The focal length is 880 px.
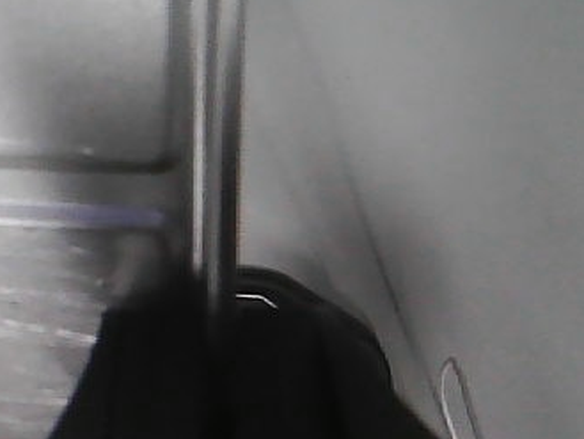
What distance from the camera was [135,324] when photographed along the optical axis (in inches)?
3.96

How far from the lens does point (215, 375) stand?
9.5 cm

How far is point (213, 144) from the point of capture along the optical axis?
0.111m

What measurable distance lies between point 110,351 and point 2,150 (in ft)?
0.133

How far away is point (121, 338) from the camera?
0.098m

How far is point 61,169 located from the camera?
4.79 inches

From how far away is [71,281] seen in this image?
0.416 ft

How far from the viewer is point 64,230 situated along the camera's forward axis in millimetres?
124

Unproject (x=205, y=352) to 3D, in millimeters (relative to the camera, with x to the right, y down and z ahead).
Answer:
(-10, 14, 97)

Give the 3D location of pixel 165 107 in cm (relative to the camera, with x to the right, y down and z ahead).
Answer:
(-1.7, -1.5, 11.9)

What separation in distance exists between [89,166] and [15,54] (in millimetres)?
19

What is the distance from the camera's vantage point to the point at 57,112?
11.8 cm

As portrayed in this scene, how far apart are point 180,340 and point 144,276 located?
29mm

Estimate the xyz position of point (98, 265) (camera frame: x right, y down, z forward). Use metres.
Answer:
(-0.028, 0.007, 0.126)

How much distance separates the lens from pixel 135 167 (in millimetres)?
122
